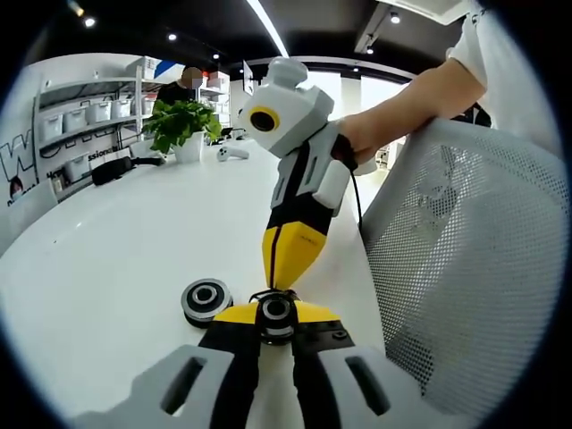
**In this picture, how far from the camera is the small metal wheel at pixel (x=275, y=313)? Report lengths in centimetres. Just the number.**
12.3

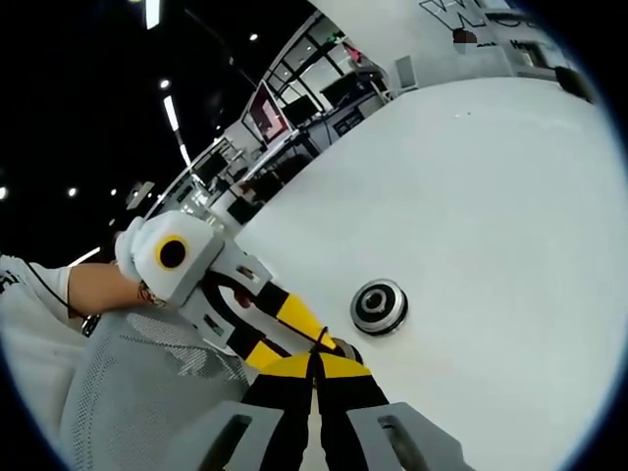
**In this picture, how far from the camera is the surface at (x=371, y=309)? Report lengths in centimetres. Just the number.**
13.7

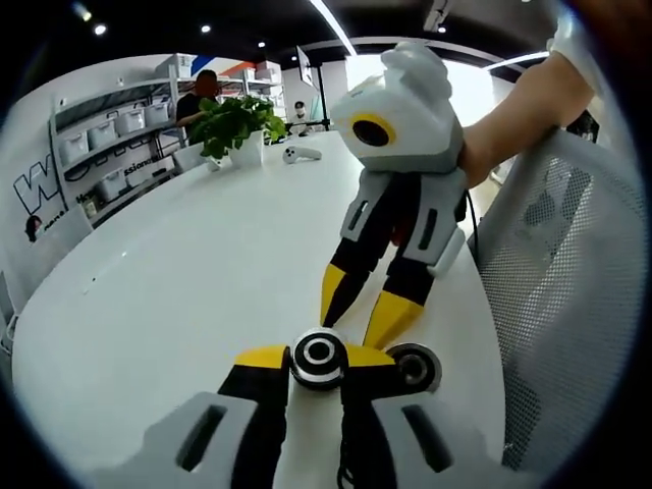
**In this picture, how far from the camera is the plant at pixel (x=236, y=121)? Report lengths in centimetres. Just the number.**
58.7

